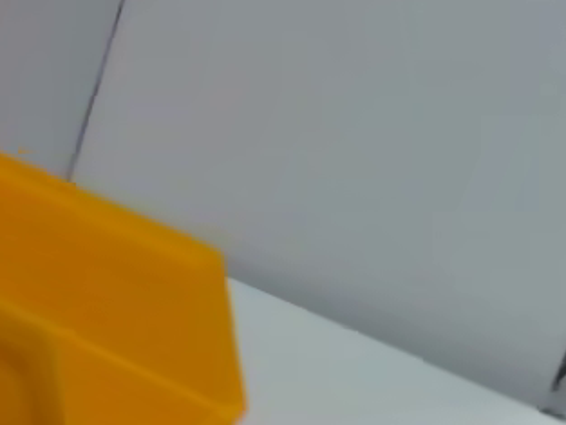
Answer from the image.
How far do you reckon point column 342, row 98 is from point column 268, row 407?
1. 168 mm
2. 263 mm
3. 413 mm
2

please estimate depth for point column 268, row 407
1. 357 mm
2. 118 mm
3. 620 mm
4. 205 mm
3

How far away from the viewer does point column 326, row 283 sit?
1. 1568 mm
2. 429 mm
3. 2996 mm
4. 820 mm
4

Point column 140, row 129 — depth?
1. 826 mm
2. 389 mm
3. 183 mm
1

How far is point column 454, row 259 from point column 28, row 273?
1. 1391 mm
2. 2597 mm
3. 399 mm
4. 745 mm
3

Depth to point column 342, row 98, please.
1. 515 mm
2. 793 mm
3. 217 mm
4. 334 mm
2

